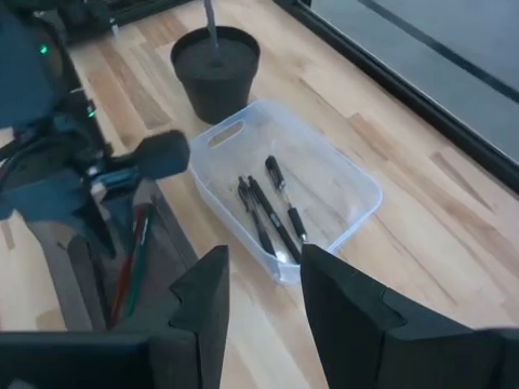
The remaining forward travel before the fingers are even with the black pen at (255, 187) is 33.5cm.
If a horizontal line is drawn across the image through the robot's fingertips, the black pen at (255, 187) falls above it.
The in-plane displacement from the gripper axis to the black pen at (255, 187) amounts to 2.0cm right and 9.3cm down.
